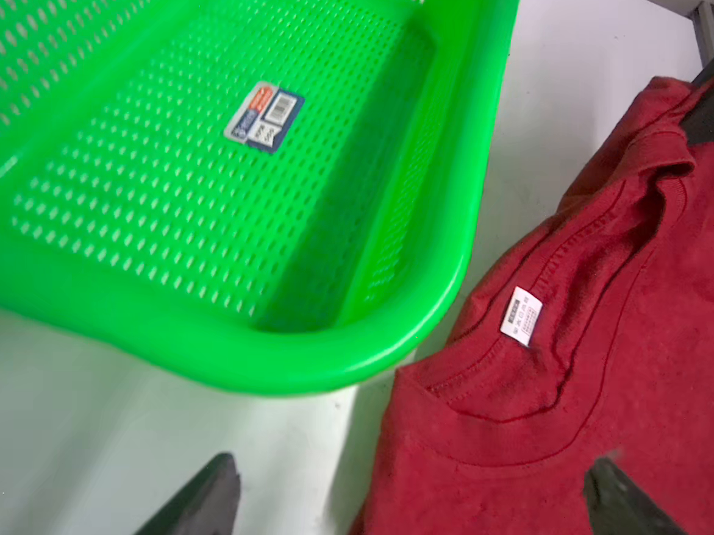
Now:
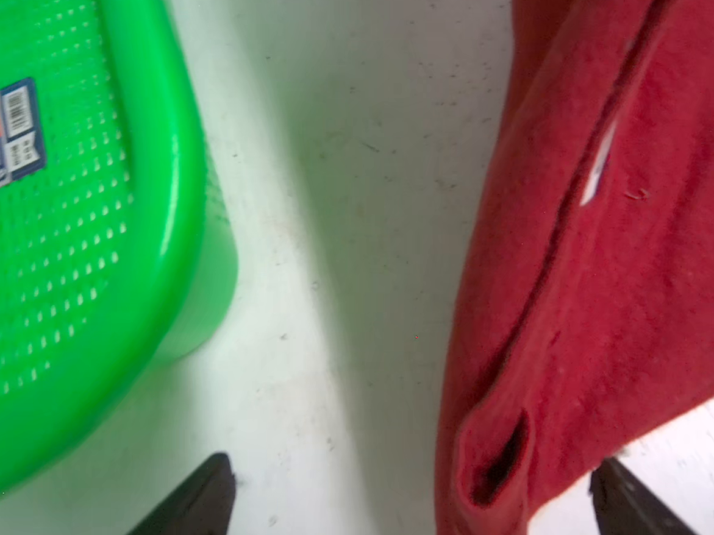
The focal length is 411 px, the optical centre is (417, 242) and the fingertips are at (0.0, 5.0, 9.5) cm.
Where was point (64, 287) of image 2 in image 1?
[221, 235]
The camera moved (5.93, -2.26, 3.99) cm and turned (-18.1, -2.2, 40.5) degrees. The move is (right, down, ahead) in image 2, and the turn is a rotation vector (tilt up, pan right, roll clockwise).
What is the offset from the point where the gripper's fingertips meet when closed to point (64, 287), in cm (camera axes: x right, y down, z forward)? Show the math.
Same point in image 1: (221, 235)
Lens distortion: small
With the camera's turn undone = (221, 235) rotated by (18.1, 2.2, -40.5) degrees = (236, 238)
Disparity in x = 236 − 64 = 172 px
Pixels from centre = 236 − 417 = -181 px
Depth = (focal length × move right − pixels from centre × move ahead) / disparity = (411 × 5.93 − (-181) × 3.99) / 172 = (2437.23 − (-722.19)) / 172 = 3159.42 / 172 = 18.4 cm
Right of the camera = (x − centre x) × depth / focal length = (64 − 417) × 18.4 / 411 = -15.8 cm
Down from the camera = (y − centre y) × depth / focal length = (287 − 242) × 18.4 / 411 = 2.0 cm
From the fingertips = (right, down, depth) − fingertips = (-15.8, 2.0, 18.4) − (0.0, 5.0, 9.5) = (-15.8, -3.0, 8.9) cm
Is that point where the fingertips would close? no
